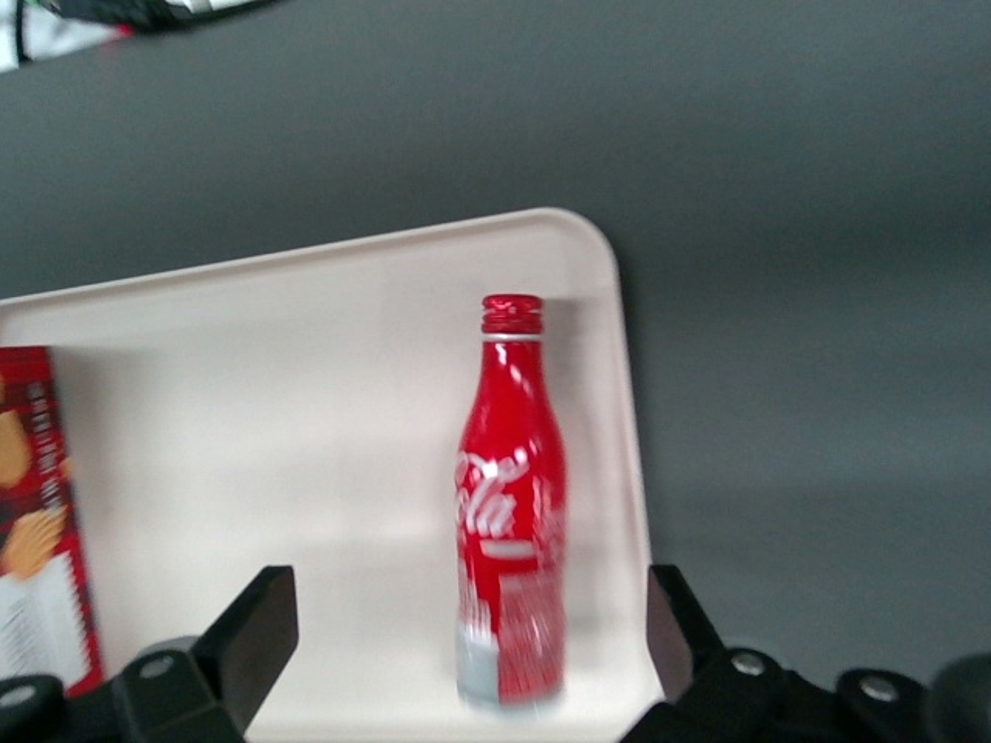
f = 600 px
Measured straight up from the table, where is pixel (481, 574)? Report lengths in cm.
Approximately 4.5 centimeters
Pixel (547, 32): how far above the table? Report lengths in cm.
Approximately 0.0 centimeters
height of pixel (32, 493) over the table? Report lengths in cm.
Approximately 2.6 centimeters
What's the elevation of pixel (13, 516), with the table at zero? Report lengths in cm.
Approximately 3.7 centimeters
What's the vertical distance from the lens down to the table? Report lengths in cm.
Approximately 31.6 centimeters
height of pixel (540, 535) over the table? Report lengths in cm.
Approximately 3.8 centimeters
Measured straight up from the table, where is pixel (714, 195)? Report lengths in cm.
Approximately 0.0 centimeters
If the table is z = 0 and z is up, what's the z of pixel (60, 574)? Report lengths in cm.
Approximately 1.9 centimeters
